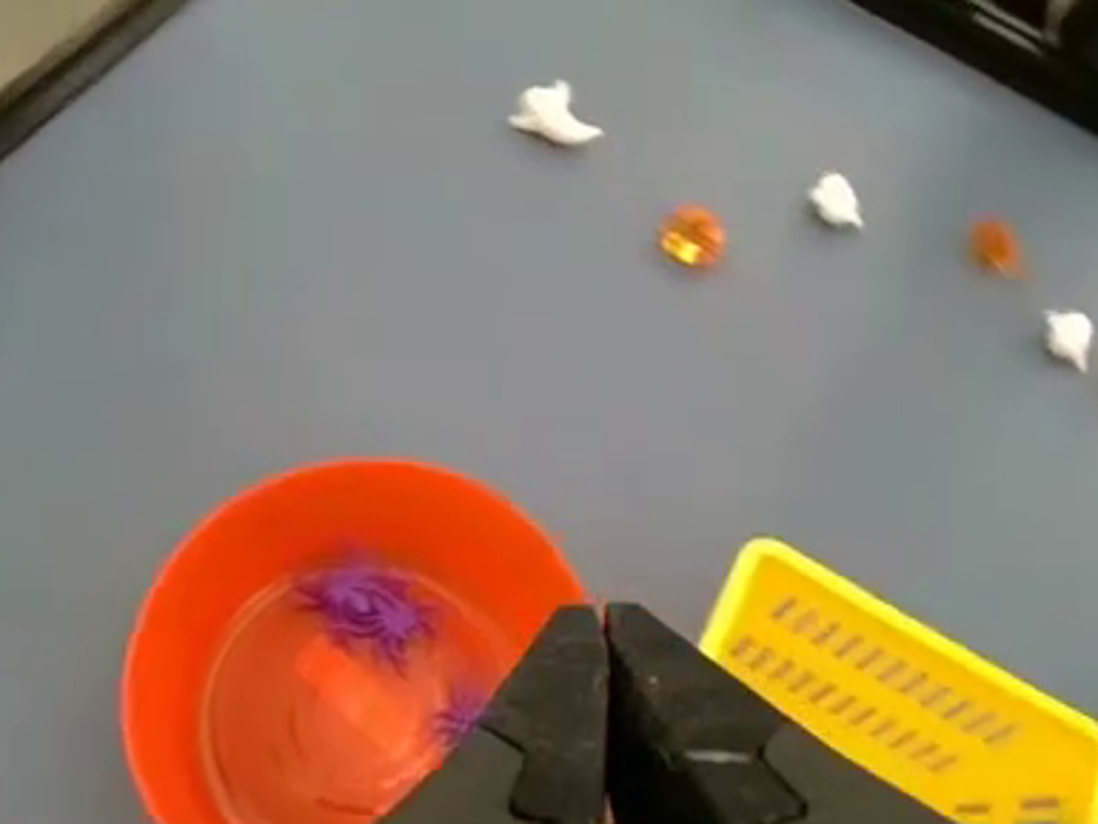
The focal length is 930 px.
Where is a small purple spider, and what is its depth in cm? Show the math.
Pixel: (369, 608)
Edge pixels: (306, 578), (423, 637)
Size in the image = sqrt((423 - 306)**2 + (637 - 578)**2) = 131 px
Physical size ~ 3.8 cm
Distance = focal length * physical size / size in the image = 930 * 3.8 / 131 = 27.0 cm
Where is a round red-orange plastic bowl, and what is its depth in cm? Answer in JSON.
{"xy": [426, 517], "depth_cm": 26.3}
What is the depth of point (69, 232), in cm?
31.2
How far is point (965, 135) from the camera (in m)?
0.44
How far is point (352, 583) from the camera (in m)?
0.27
